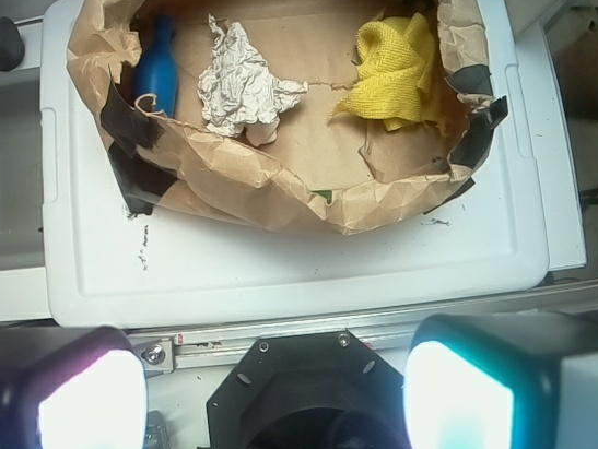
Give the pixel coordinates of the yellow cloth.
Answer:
[399, 73]

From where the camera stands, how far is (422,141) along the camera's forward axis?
293mm

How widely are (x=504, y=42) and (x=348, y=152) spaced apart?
166 mm

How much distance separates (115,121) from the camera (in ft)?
0.603

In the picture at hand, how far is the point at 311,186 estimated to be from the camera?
28.8cm

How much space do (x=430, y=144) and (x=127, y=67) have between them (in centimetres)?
22.6

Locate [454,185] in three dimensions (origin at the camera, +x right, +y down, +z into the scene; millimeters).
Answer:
(80, -20, 191)

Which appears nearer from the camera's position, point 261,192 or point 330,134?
point 261,192

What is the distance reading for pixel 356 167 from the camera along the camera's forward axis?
29.2 centimetres

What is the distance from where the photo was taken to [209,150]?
0.588 ft

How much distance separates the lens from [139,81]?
260 millimetres

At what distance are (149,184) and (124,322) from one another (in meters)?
0.121

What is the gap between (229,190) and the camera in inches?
7.47

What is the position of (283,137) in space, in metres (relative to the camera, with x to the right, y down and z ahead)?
(-0.012, -0.071, 0.292)

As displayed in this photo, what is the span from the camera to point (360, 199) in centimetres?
18.6

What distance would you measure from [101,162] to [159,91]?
7.6cm

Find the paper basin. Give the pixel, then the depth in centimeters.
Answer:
[258, 189], 18.2 centimeters
